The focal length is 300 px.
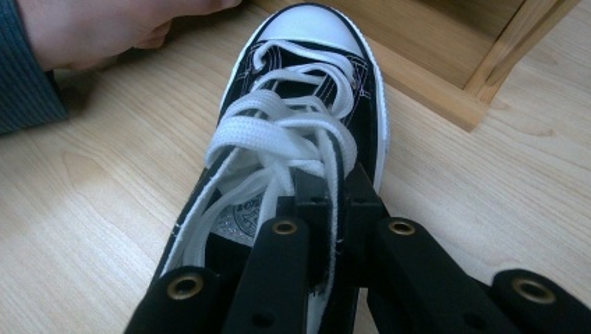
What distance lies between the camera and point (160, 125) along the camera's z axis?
221 millimetres

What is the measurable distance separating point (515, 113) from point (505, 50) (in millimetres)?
49

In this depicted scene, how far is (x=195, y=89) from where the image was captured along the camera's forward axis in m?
0.230

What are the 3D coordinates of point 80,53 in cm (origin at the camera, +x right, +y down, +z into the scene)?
(-12.9, -6.8, 18.1)

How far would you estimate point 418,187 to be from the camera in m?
0.200

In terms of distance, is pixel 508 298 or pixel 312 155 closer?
pixel 508 298

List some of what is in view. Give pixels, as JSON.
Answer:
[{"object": "white laces", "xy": [279, 131]}]

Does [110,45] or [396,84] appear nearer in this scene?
[110,45]

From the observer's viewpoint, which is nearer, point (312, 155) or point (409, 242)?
point (409, 242)

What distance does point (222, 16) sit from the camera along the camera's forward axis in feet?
0.831

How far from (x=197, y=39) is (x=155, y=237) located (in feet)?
0.520

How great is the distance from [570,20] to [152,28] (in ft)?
1.040

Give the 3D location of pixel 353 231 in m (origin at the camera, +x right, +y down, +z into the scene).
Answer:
(0.016, 0.017, 0.081)

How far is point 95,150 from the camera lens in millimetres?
216

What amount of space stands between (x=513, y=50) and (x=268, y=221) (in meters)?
0.212

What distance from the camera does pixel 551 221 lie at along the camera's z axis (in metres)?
0.191

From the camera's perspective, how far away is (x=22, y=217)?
0.662 ft

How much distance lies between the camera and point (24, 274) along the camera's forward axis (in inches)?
7.46
